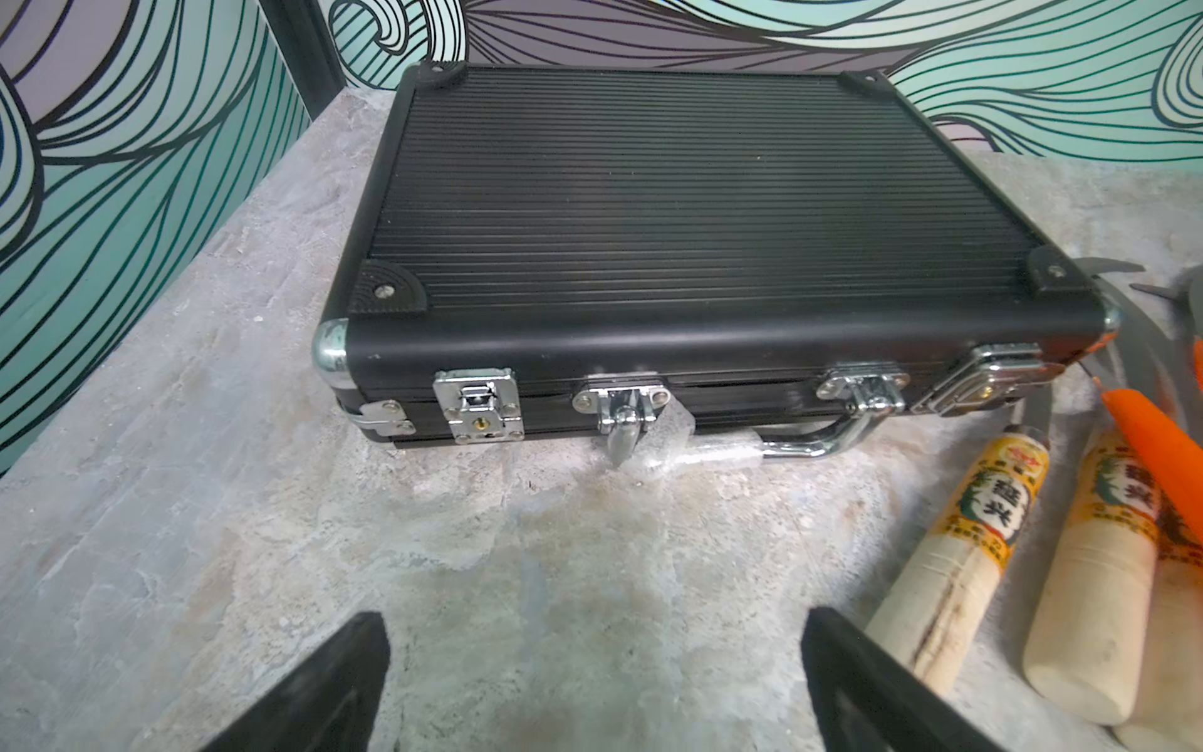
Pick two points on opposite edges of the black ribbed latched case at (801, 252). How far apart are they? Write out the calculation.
Actual span ≈ 28.2 cm
Edge pixels: (345, 252), (1060, 252)
Apparent span = 1060 - 345 = 715 px
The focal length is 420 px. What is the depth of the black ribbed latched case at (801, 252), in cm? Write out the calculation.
Depth = focal length × actual span / apparent span = 420 × 28.2 / 715 = 16.6 cm
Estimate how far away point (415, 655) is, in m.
0.14
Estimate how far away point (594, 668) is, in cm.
14.3
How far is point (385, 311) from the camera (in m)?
0.14
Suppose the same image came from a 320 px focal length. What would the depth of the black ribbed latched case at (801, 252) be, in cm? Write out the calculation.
Depth = focal length × actual span / apparent span = 320 × 28.2 / 715 = 12.6 cm
